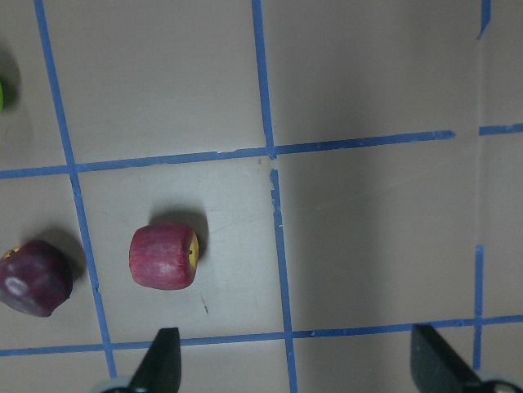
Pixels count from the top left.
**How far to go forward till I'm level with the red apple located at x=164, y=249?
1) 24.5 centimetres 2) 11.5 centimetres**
1)

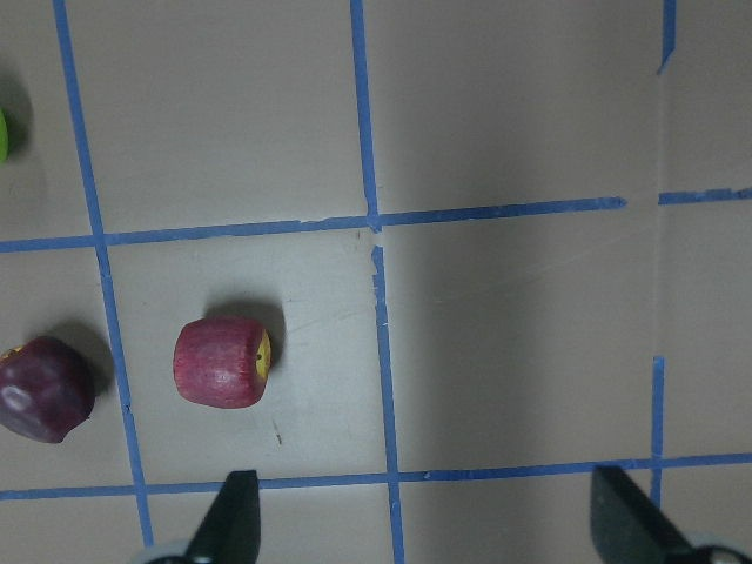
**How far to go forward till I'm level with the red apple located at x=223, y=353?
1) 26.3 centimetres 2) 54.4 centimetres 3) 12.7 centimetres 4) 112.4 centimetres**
1)

